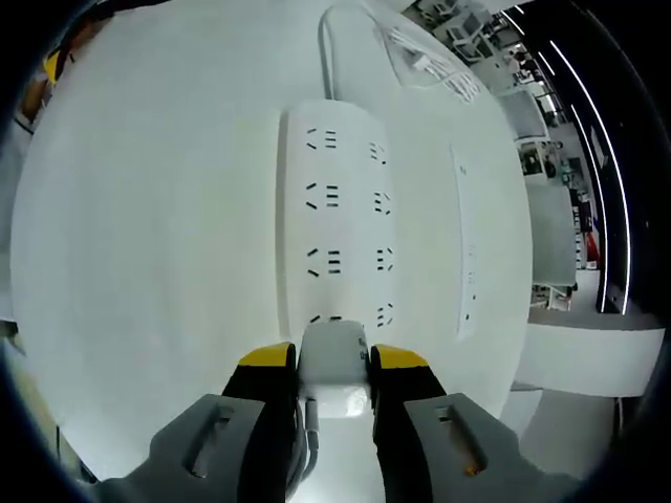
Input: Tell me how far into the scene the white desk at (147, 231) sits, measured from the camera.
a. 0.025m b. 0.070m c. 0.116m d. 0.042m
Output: c
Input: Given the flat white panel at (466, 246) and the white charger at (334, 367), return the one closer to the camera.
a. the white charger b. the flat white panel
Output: a
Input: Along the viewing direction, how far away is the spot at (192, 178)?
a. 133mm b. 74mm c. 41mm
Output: a
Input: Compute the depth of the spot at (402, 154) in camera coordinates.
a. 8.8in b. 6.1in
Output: a
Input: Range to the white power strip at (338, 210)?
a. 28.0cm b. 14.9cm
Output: b
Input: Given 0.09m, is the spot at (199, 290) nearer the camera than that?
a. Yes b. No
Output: b
